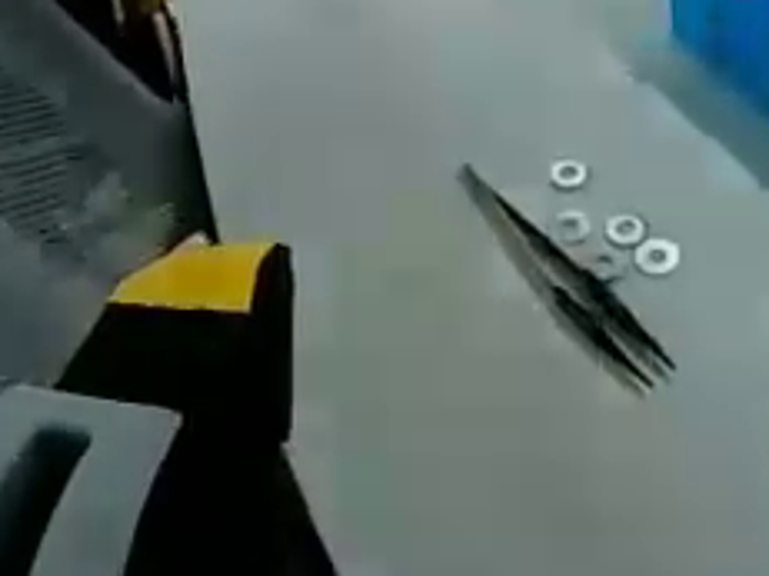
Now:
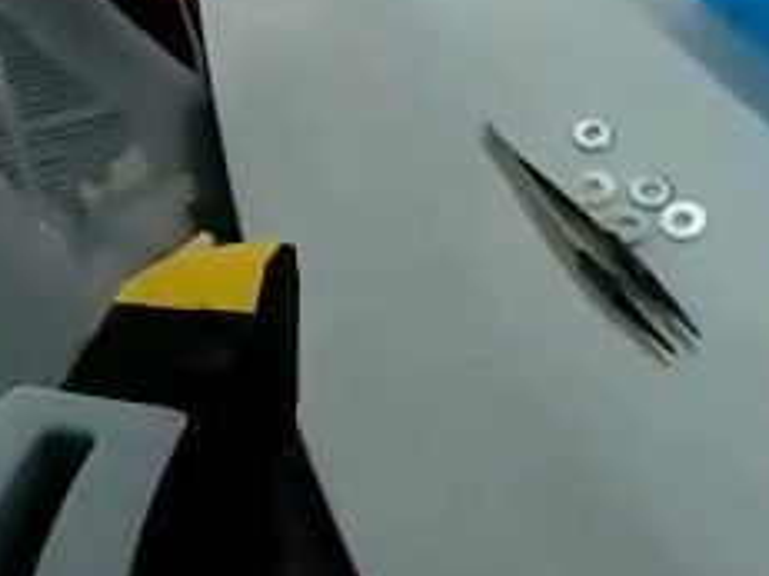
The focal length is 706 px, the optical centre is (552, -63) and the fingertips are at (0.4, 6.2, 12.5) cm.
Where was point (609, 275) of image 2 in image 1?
[586, 312]
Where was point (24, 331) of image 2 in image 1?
[8, 353]
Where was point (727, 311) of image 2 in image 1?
[702, 343]
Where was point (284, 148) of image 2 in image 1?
[265, 180]
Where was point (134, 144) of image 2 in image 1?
[113, 174]
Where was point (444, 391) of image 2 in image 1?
[429, 422]
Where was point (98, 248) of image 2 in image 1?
[76, 274]
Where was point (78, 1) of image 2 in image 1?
[59, 32]
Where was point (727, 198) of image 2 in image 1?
[701, 236]
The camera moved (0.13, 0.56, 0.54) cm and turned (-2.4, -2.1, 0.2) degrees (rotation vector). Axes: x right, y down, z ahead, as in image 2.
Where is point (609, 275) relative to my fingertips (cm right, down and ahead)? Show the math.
In image 1: (586, 312)
Lens distortion: too large to triangulate
Depth by eye ~ 21.0 cm
Right of the camera ~ 1.9 cm
Down from the camera ~ 11.0 cm
Offset = (right, down, depth) - fingertips = (1.9, 11.0, 21.0) - (0.4, 6.2, 12.5) = (1.5, 4.8, 8.5) cm
If I closed now, would that point be between the fingertips? no
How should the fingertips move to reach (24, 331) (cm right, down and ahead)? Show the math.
In image 1: (8, 353)
Lens distortion: too large to triangulate
Depth by eye ~ 15.4 cm
Right of the camera ~ -17.2 cm
Down from the camera ~ 12.9 cm
Offset = (right, down, depth) - fingertips = (-17.2, 12.9, 15.4) - (0.4, 6.2, 12.5) = (-17.6, 6.7, 2.9) cm
If I closed now, would that point be between the fingertips? no
